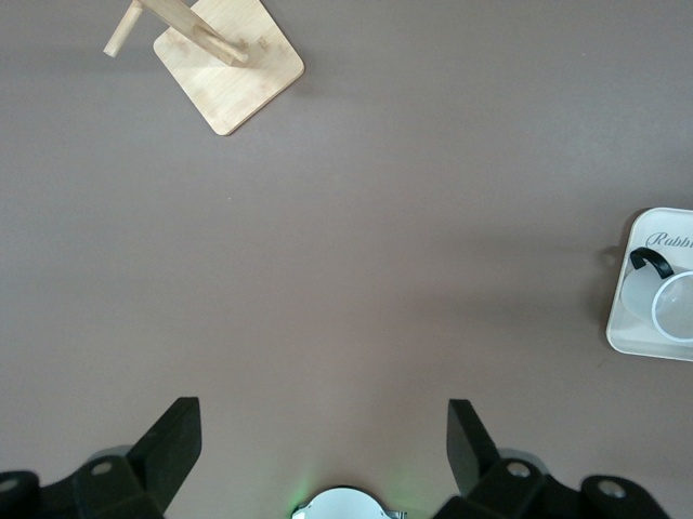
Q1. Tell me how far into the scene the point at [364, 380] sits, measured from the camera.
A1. 68.0 cm.

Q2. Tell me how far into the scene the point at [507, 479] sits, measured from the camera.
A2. 10.2 cm.

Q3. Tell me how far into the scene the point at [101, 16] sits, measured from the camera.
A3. 59.9 cm.

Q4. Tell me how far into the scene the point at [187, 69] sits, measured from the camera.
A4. 59.7 cm.

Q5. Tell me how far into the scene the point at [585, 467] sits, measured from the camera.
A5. 68.3 cm.

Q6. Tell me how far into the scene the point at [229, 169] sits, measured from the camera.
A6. 62.9 cm.

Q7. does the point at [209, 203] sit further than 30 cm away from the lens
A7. Yes.

